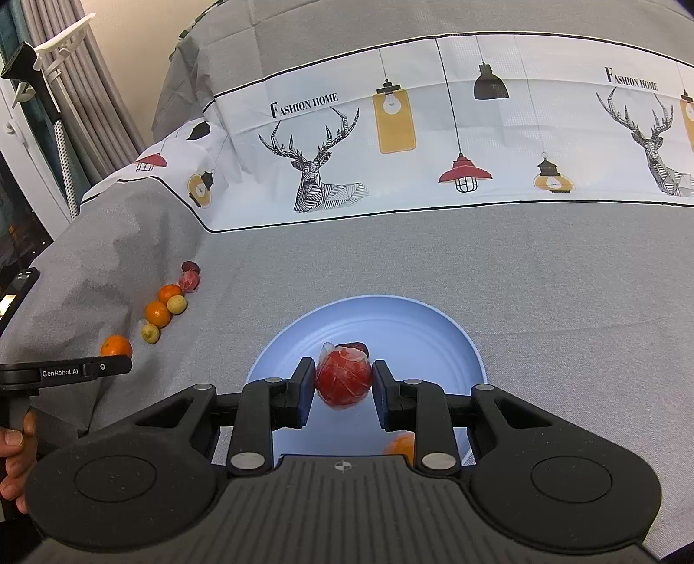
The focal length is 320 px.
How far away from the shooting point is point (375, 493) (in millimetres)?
49

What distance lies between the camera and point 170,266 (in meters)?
0.46

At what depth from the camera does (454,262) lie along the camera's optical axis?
341 mm

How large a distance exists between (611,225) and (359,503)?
438 mm

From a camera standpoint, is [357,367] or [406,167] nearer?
[357,367]

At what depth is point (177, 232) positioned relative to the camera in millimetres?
468

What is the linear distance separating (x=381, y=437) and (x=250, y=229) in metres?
0.39

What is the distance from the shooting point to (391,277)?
0.35 meters

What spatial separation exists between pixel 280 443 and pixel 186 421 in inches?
7.81

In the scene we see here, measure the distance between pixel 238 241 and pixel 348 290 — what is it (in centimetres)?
23.0

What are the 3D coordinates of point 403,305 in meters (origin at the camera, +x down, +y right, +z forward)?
(0.014, 0.053, 0.293)

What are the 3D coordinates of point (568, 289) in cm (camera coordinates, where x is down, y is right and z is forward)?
(-0.1, 22.3, 27.0)

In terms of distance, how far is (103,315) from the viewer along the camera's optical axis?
33.7cm

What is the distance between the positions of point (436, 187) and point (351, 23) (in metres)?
0.33

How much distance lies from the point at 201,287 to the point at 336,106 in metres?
0.37

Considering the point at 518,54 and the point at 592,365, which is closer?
the point at 592,365

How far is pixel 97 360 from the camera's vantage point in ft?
0.73

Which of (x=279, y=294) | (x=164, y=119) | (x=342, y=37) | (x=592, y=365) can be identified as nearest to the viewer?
(x=592, y=365)

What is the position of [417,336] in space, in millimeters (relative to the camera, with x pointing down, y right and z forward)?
(40, 64, 282)

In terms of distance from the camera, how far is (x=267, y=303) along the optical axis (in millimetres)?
377

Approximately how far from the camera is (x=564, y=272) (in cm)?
28.5

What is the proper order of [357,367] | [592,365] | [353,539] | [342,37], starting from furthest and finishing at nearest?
[342,37], [592,365], [357,367], [353,539]
